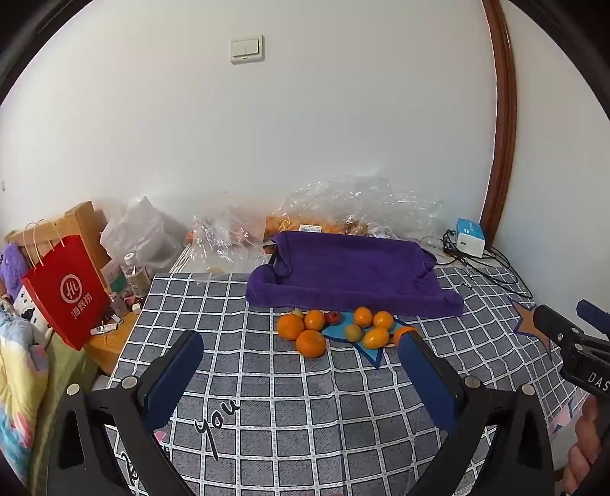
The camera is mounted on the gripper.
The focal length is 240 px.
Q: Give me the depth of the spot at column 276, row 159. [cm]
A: 58.3
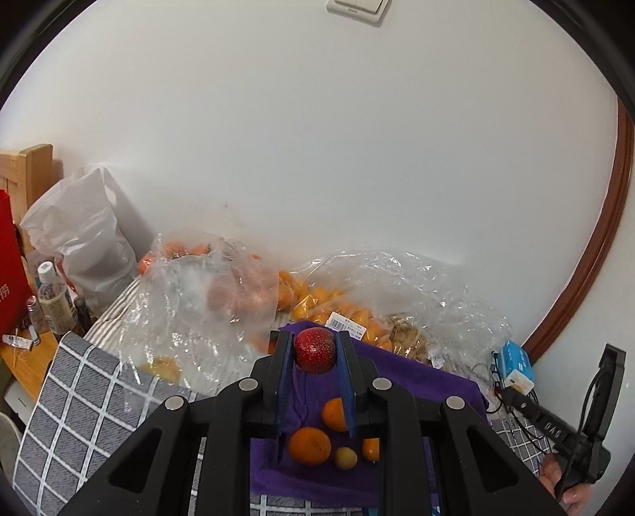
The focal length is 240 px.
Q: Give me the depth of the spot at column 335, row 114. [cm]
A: 30.3
